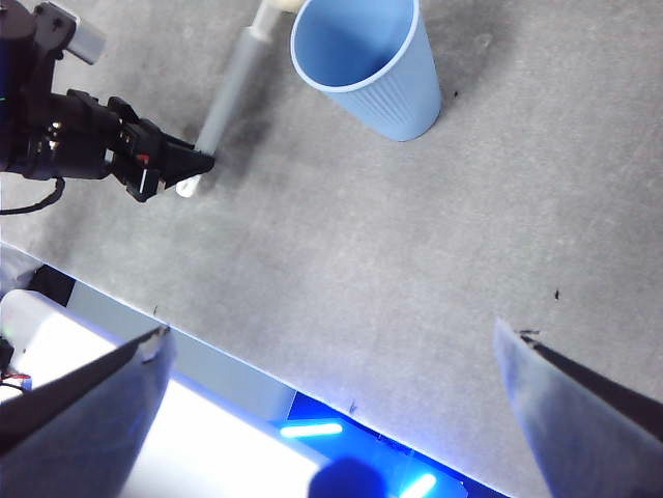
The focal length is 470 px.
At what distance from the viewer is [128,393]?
101 mm

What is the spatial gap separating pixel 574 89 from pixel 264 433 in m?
0.34

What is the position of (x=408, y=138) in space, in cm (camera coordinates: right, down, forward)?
(5.3, -8.4, 35.9)

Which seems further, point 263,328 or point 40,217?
point 40,217

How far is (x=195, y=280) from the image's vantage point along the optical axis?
17.05 inches

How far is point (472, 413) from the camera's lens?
0.31 m

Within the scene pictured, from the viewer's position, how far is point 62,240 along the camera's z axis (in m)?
0.53

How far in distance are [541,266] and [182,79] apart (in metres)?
0.40

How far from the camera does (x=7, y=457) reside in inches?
2.69

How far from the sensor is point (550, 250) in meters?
0.31

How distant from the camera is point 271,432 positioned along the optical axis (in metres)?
0.38

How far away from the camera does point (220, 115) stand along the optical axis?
0.45 meters

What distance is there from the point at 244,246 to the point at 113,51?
1.052 ft

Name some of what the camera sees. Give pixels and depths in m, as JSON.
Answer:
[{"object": "cup", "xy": [368, 62], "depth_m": 0.358}, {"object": "brush", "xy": [230, 99], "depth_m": 0.448}]

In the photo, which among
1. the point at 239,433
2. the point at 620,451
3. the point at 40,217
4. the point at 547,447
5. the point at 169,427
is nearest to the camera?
the point at 620,451

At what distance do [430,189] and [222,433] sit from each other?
259 mm

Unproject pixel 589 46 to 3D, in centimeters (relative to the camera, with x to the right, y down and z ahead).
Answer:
(17.0, -13.7, 31.9)

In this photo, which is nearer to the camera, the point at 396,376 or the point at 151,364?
the point at 151,364
